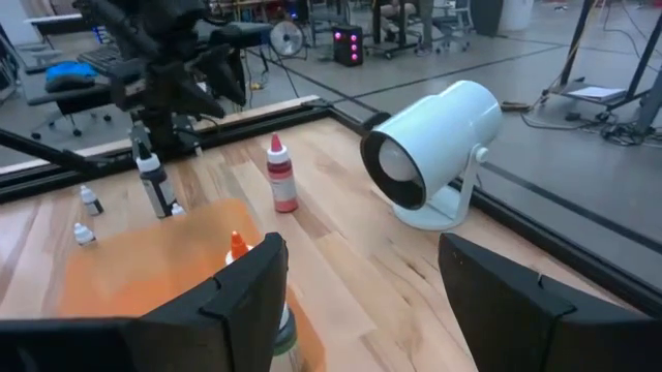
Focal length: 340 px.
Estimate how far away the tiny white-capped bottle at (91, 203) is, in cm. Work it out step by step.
Actual size: about 5.0 cm
Endpoints: (82, 185), (97, 214)
Apparent size = sqrt((97 - 82)^2 + (214 - 185)^2) = 33 px
Depth = focal length * actual size / apparent size = 340 * 5.0 / 33 = 51.5 cm
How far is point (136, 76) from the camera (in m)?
0.347
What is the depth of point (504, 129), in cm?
270.9
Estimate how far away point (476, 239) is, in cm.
42.2
